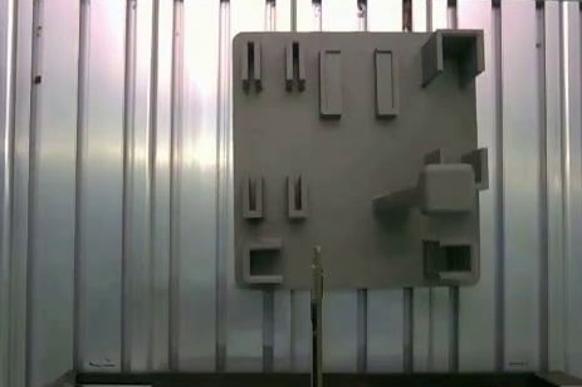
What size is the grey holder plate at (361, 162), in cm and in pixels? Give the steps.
Actual span: about 21.5 cm
Edge pixels: (358, 33), (362, 286)
Span in pixels = sqrt((362 - 358)^2 + (286 - 33)^2) = 253 px
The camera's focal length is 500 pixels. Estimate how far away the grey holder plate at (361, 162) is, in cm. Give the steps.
Depth = focal length * actual span / span in pixels = 500 * 21.5 / 253 = 42.5 cm
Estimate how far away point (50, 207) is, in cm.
41.7
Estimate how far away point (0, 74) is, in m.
0.419
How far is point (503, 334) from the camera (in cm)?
42.6
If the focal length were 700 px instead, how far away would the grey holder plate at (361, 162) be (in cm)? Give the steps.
Depth = focal length * actual span / span in pixels = 700 * 21.5 / 253 = 59.5 cm
